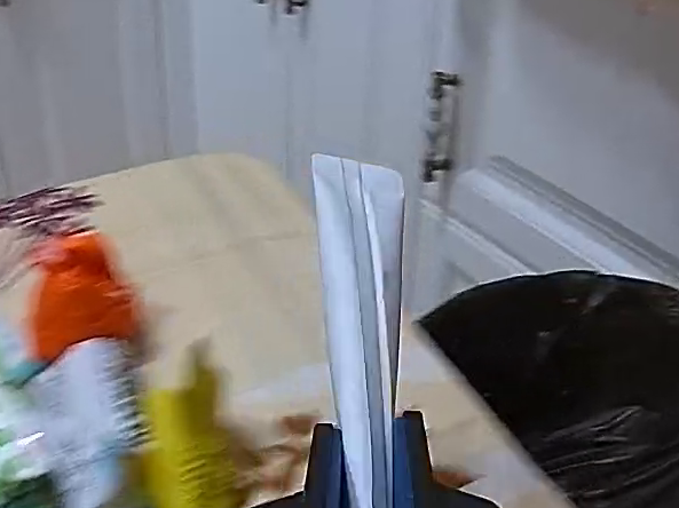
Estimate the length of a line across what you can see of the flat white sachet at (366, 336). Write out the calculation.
Real size ~ 1.5 cm
Edge pixels: (326, 340), (400, 333)
Apparent size = sqrt((400 - 326)**2 + (340 - 333)**2) = 74 px
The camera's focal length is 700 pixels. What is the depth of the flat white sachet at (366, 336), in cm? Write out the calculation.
Depth = focal length * real size / apparent size = 700 * 1.5 / 74 = 14.2 cm
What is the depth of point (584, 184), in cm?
58.4
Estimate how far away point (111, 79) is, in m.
1.08
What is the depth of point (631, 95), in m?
0.51
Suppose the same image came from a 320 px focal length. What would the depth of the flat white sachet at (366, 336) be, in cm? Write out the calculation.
Depth = focal length * real size / apparent size = 320 * 1.5 / 74 = 6.5 cm
